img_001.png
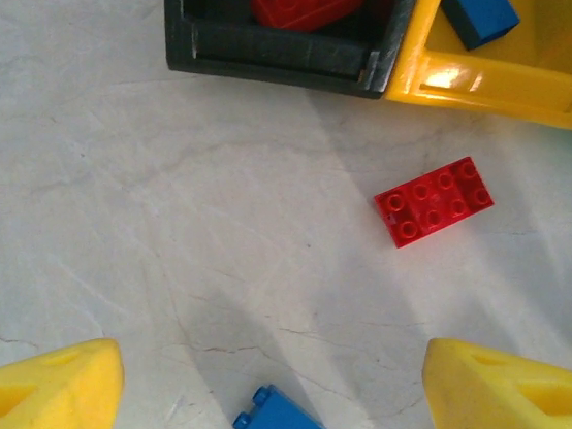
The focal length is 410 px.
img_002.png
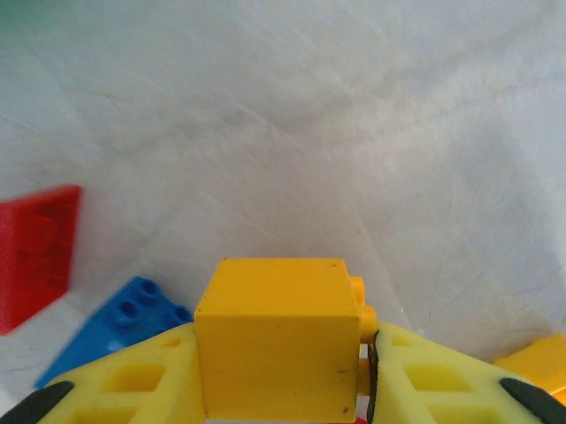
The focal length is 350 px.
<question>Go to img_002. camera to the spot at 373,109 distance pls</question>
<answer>0.116 m</answer>
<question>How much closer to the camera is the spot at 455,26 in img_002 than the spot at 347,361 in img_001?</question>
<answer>0.121 m</answer>
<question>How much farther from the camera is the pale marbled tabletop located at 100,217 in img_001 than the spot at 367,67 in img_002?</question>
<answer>0.110 m</answer>
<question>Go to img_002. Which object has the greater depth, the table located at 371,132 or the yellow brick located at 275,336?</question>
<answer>The table</answer>
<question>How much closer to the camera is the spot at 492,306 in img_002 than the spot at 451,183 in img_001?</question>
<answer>0.101 m</answer>
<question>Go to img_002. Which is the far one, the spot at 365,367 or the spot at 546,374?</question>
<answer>The spot at 546,374</answer>
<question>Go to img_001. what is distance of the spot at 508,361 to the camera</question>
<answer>0.079 m</answer>
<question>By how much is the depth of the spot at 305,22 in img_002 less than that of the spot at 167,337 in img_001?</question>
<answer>0.107 m</answer>
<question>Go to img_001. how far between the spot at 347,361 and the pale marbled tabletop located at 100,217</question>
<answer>0.160 m</answer>
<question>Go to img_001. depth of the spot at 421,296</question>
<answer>0.240 m</answer>
